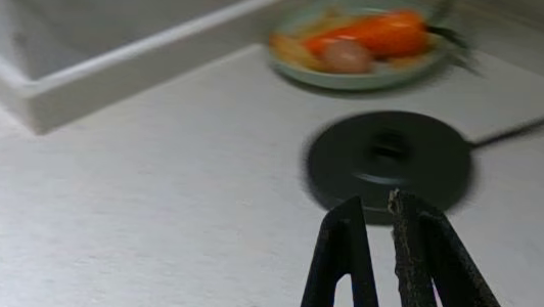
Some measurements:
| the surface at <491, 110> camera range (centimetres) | 59 |
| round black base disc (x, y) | <389, 161> |
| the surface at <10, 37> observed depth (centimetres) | 61 |
